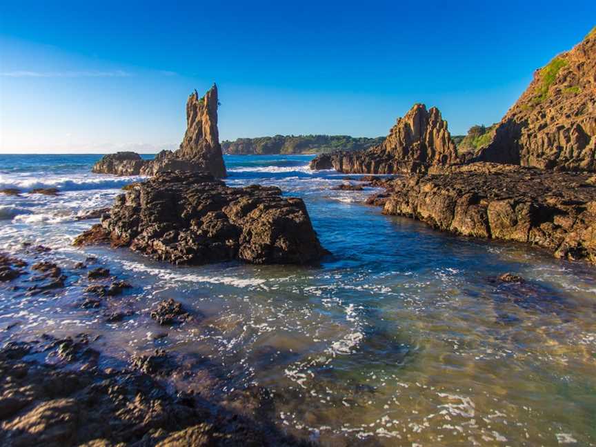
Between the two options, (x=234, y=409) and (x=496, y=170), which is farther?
(x=496, y=170)

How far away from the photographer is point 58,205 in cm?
3247

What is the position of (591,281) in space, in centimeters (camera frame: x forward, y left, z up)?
(1305, -1068, -212)

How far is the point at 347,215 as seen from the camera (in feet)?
93.9

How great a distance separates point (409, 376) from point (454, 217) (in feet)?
55.9

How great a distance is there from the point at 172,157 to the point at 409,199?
190 ft

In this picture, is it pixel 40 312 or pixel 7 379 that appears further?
pixel 40 312

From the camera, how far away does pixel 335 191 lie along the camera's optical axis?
4669cm

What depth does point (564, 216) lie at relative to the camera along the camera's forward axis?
1861 centimetres

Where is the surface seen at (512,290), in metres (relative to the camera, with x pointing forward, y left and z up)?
(12.35, -7.40, -2.32)

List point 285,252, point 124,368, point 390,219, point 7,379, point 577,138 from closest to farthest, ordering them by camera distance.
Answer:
1. point 7,379
2. point 124,368
3. point 285,252
4. point 390,219
5. point 577,138

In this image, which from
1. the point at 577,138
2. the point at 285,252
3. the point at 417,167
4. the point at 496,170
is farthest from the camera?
the point at 417,167

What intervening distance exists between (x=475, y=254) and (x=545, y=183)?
14.8m

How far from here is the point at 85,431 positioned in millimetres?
5188

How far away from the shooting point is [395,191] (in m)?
32.9

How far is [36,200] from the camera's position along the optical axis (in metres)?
34.7

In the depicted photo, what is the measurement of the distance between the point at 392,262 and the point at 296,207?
529 cm

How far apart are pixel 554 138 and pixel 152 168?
228 ft

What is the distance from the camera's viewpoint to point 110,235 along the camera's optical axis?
19.8 meters

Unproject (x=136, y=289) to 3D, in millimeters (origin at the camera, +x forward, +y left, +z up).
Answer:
(12789, 5769, -2350)

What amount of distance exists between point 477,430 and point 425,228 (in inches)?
734

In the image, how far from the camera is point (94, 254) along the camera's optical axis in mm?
17219

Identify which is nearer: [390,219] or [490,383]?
[490,383]
